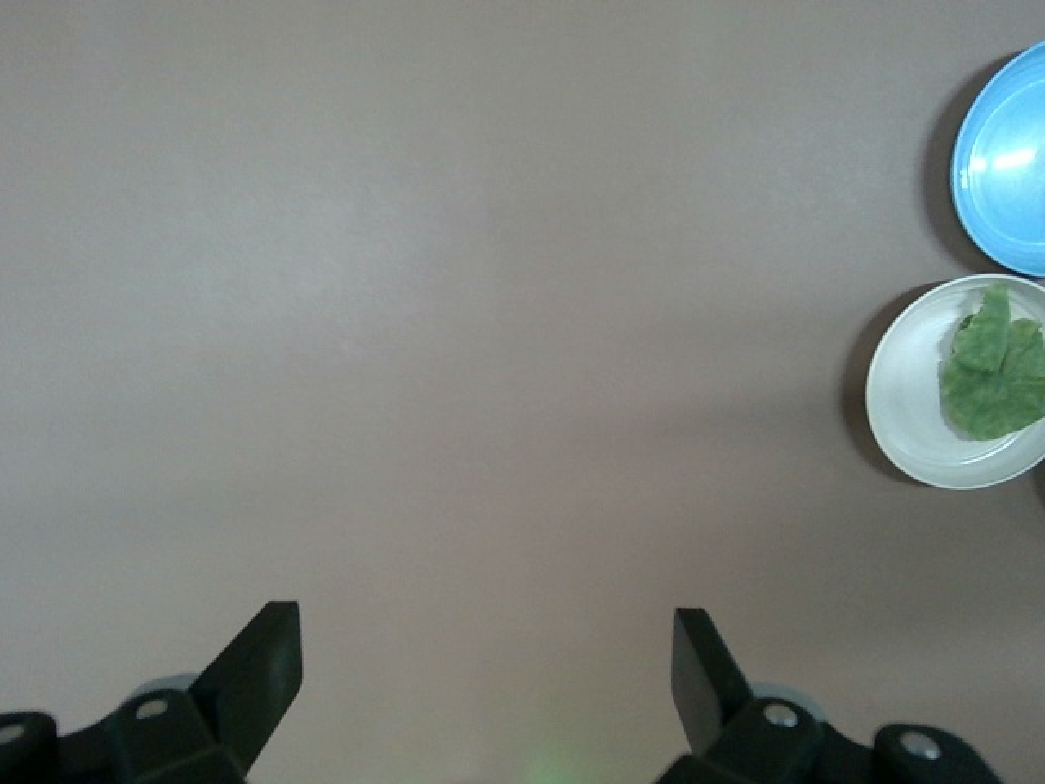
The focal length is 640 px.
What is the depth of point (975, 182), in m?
0.549
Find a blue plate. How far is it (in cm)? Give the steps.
Pixel: (1000, 147)
Edges: (997, 74), (997, 260)
Size in the image = 260 - 74 = 186 px
Real size ≈ 15.3 cm
Depth = focal length × real size / size in the image = 640 × 15.3 / 186 = 52.6 cm
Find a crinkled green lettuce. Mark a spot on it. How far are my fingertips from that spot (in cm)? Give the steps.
Where the fingertips would meet: pixel (487, 638), depth ≈ 16.4 cm
Crinkled green lettuce: pixel (991, 379), depth ≈ 57.1 cm
Ahead = object depth - fingertip depth = 57.1 - 16.4 = 40.7 cm
Right of the fingertips ≈ 43.3 cm
Down from the fingertips ≈ -8.0 cm
Total distance = √(ahead² + right² + down²) = √(40.7² + 43.3² + (-8.0)²) = 60.0 cm
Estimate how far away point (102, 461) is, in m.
0.621
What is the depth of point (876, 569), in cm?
62.8
